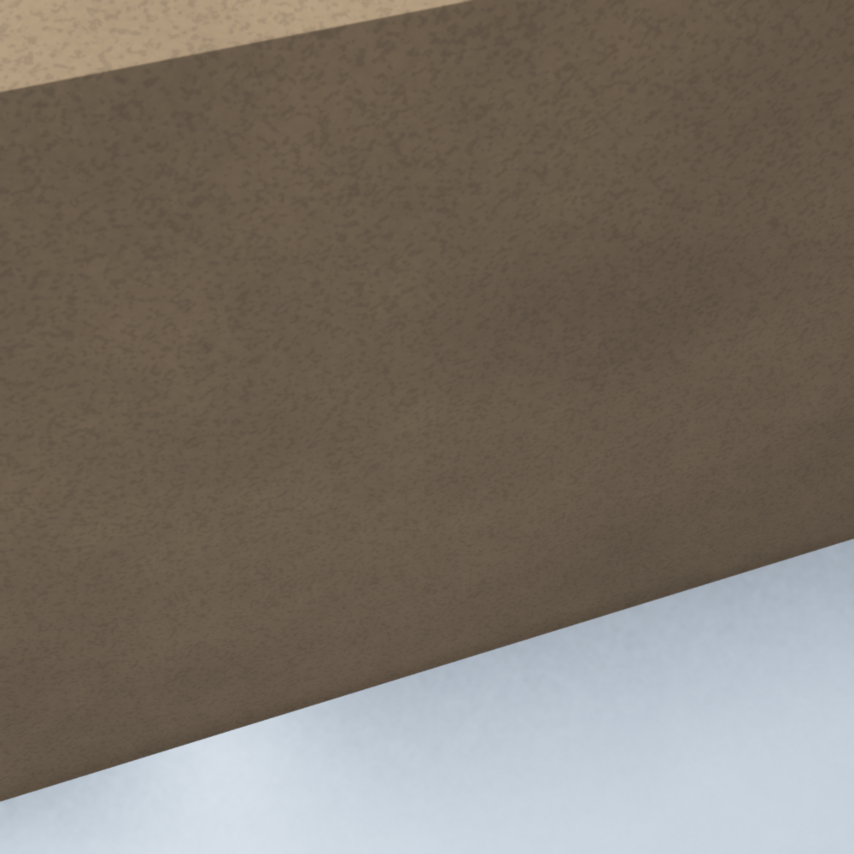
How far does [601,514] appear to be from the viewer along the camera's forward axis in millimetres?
219

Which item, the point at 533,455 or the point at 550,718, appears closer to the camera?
the point at 533,455

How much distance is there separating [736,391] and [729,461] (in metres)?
0.03

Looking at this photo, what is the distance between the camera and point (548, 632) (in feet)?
0.86

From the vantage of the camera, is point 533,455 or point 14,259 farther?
point 533,455

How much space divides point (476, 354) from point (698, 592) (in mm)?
127

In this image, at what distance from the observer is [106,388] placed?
142 millimetres

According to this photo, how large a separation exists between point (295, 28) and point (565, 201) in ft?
0.14

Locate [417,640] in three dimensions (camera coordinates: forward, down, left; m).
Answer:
(0.241, 0.042, 0.002)

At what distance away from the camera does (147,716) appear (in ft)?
0.75

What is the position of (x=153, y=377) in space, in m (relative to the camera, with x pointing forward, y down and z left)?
(0.143, -0.006, 0.032)

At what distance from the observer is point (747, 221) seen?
15.7 cm

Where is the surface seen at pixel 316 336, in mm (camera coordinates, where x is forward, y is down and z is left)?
(147, -11, 13)

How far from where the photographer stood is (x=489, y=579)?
0.745 feet

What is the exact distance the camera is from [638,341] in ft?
0.57

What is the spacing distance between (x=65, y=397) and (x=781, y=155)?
0.09 metres

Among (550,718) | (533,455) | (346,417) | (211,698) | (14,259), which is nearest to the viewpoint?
(14,259)

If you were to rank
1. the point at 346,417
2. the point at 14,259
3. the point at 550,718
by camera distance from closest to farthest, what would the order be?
the point at 14,259 < the point at 346,417 < the point at 550,718

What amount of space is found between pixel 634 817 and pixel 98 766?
4.15 inches

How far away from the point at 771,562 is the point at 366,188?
0.572ft

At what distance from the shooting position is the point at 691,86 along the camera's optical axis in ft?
0.43

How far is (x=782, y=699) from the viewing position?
256mm
